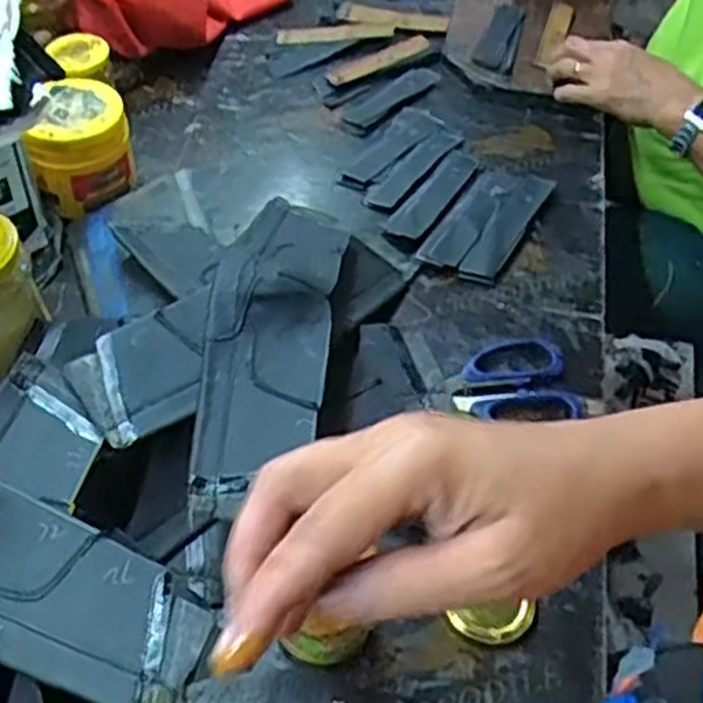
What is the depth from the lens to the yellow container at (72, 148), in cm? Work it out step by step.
Opposite edges: (74, 79), (74, 219)
Physical span across the line of sight ≈ 12.8 cm
Apparent span = 219 - 79 = 140 px
Focal length ≈ 840 px
Depth = focal length * physical span / apparent span = 840 * 12.8 / 140 = 76.8 cm
